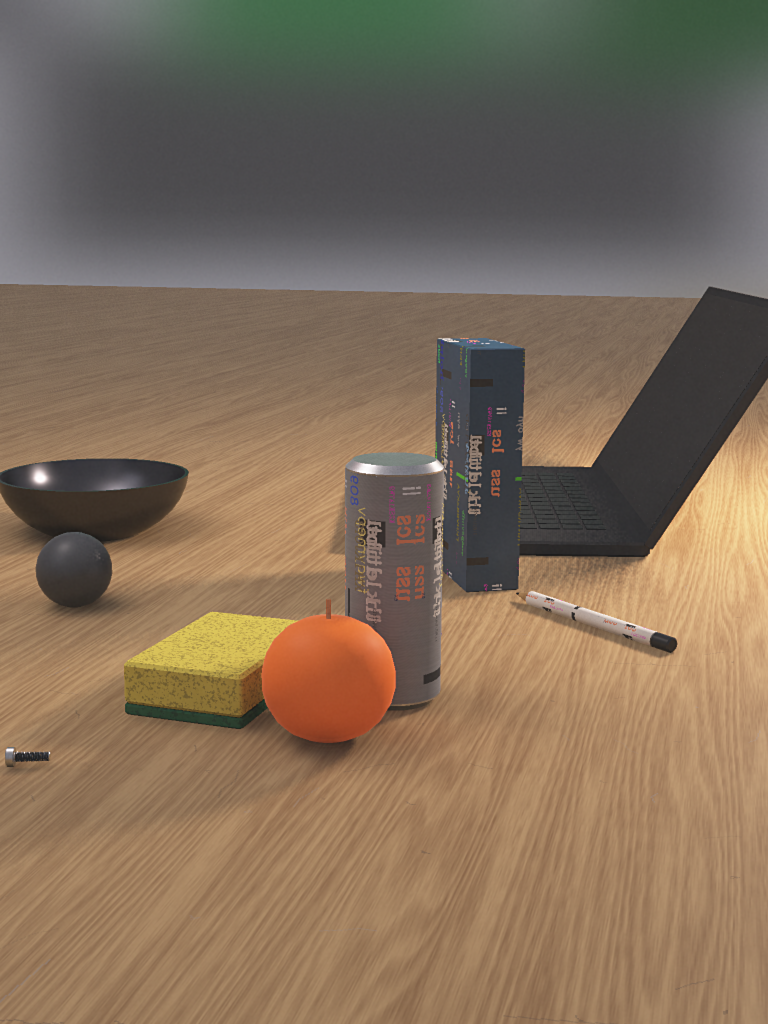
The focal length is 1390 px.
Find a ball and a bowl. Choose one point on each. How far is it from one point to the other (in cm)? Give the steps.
Ball: pixel (74, 569), depth ~ 91.9 cm
Bowl: pixel (93, 507), depth ~ 109.3 cm
Difference across the image ~ 4.8 cm
Depth difference = 109.3 - 91.9 = 17.4 cm
Total distance = sqrt(difference across the image**2 + depth difference**2) = sqrt(4.8**2 + 17.4**2) = 18.0 cm
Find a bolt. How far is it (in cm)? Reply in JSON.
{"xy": [24, 756], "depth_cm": 66.7}
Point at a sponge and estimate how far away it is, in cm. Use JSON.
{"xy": [204, 671], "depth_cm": 72.1}
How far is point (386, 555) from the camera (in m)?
0.729
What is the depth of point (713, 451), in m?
1.083
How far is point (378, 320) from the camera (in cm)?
380.1
